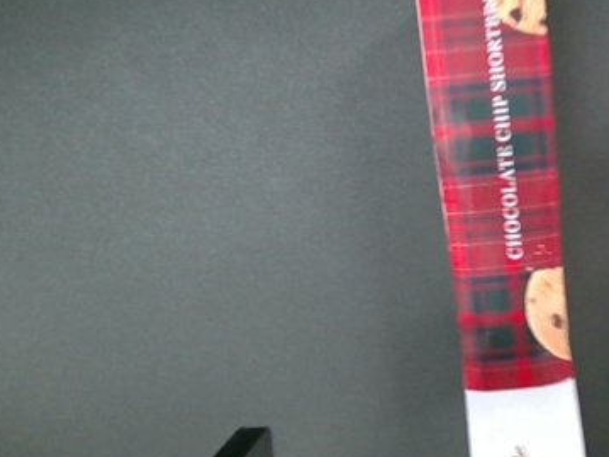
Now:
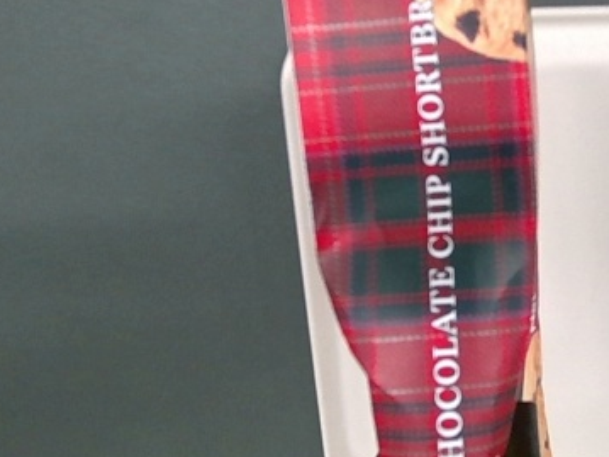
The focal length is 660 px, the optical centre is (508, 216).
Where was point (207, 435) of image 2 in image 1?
out of view
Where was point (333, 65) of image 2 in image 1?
moved
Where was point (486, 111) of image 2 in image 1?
moved
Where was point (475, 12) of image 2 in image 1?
moved
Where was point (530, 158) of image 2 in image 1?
moved
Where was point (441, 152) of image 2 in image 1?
moved
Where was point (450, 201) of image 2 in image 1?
moved
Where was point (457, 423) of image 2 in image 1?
moved
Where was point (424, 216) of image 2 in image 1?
moved
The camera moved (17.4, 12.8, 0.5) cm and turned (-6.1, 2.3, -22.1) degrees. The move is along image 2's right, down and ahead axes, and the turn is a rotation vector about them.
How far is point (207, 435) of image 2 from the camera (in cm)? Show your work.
Same point in image 1: out of view, so can't triangulate
Depth by eye ≈ 36.6 cm
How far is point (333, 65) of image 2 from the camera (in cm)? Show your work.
Same point in image 1: it moved, so can't triangulate
Depth by eye ≈ 10.3 cm
